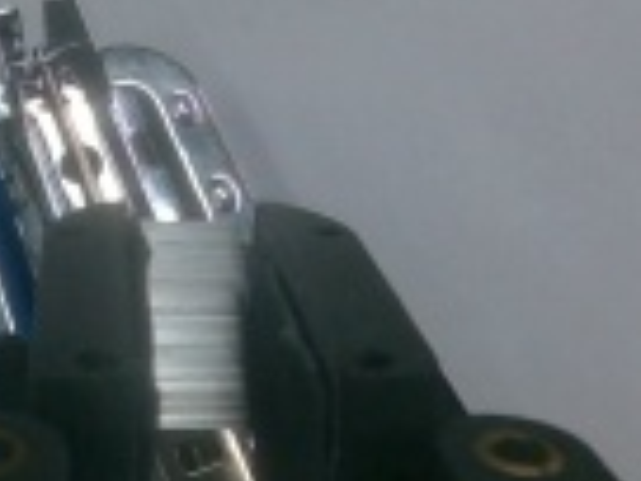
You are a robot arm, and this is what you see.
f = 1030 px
Farther one, the surface at (332, 91) or the surface at (58, 422)? surface at (332, 91)
closest to cam between the surface at (520, 35) and the surface at (629, 431)? surface at (629, 431)
Please report the distance between the lens and the surface at (209, 7). Use inches. Digits only. 8.1
how far the metal staple channel located at (91, 124) from the surface at (58, 422)
Use inches. Digits only. 3.5
How far is the metal staple channel located at (91, 124) from me, looking through this camera, in inches? Digits only. 6.1
What's the distance from my viewpoint to the surface at (181, 351), in inches? Digits only. 3.7
